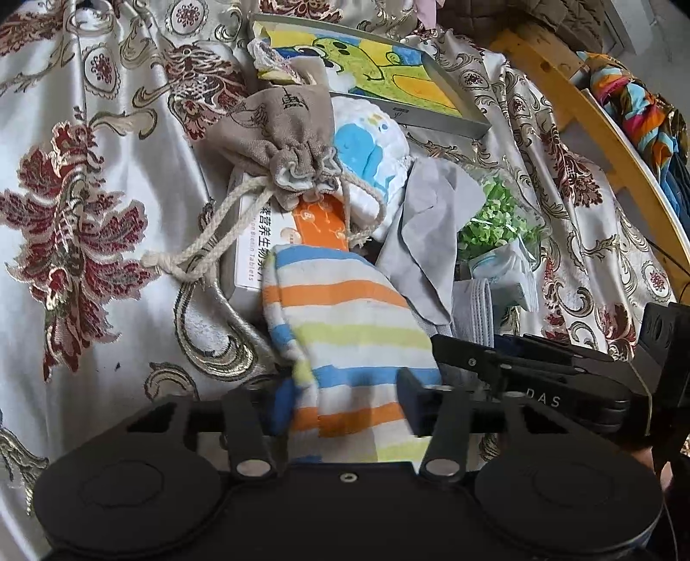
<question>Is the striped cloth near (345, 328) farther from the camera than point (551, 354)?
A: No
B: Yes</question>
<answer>A</answer>
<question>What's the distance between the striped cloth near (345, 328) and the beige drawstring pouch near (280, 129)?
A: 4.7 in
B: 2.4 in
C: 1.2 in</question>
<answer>A</answer>
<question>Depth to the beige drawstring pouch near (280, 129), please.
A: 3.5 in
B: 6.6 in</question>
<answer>B</answer>
